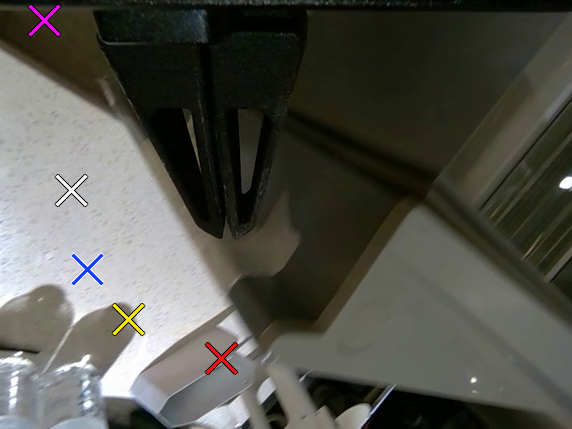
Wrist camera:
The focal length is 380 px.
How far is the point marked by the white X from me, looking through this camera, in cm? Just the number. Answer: 35.8
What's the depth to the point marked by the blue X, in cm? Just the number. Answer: 40.3
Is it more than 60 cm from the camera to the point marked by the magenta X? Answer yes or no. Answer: No
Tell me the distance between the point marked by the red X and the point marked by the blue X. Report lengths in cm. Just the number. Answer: 21.5
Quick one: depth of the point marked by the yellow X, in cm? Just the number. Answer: 45.8
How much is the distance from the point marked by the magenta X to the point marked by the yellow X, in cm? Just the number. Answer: 33.1
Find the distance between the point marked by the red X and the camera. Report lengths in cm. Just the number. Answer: 51.0
